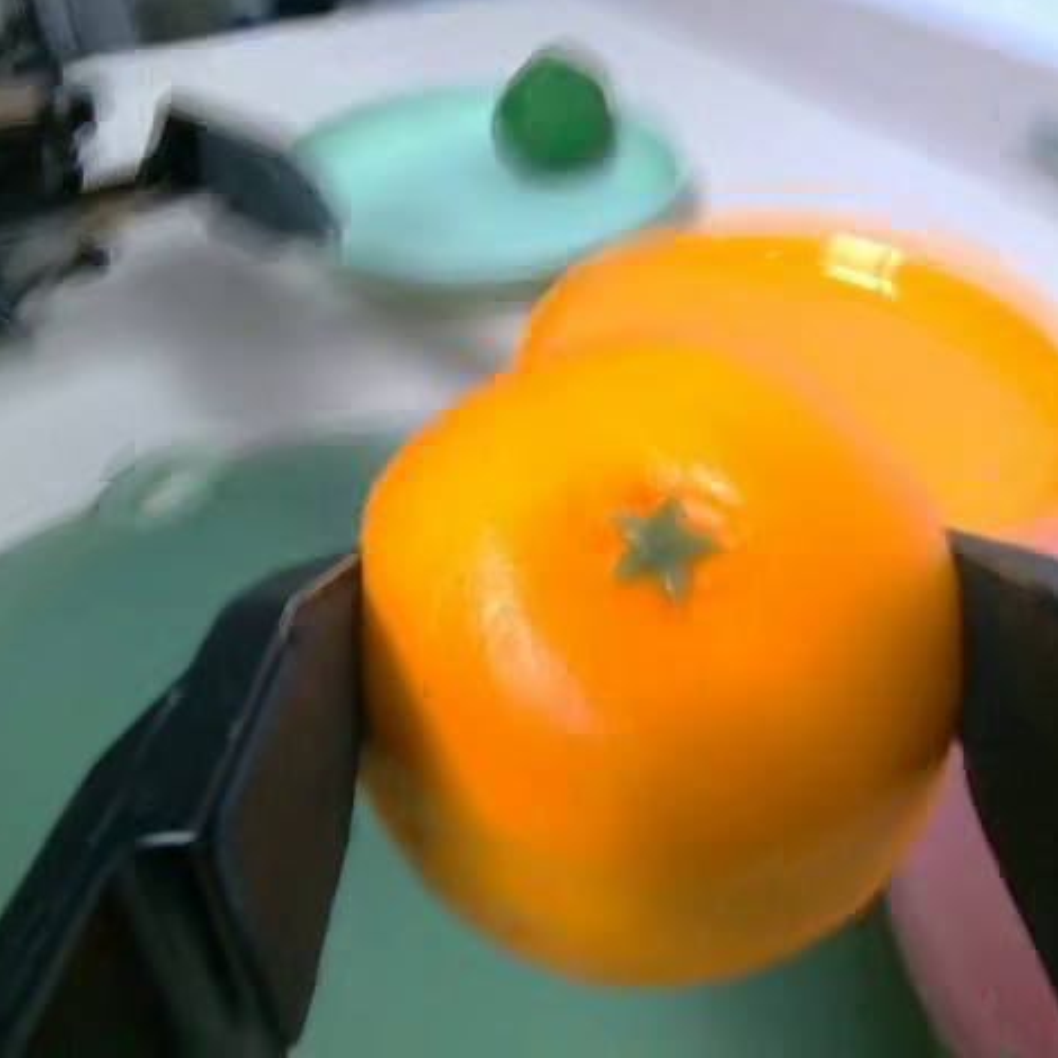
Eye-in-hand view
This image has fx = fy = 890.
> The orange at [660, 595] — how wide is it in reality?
5.8 centimetres
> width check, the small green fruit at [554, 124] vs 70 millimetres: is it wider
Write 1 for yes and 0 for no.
0
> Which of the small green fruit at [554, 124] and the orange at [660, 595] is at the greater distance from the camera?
The small green fruit
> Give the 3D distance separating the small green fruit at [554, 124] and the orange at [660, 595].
39.5 centimetres
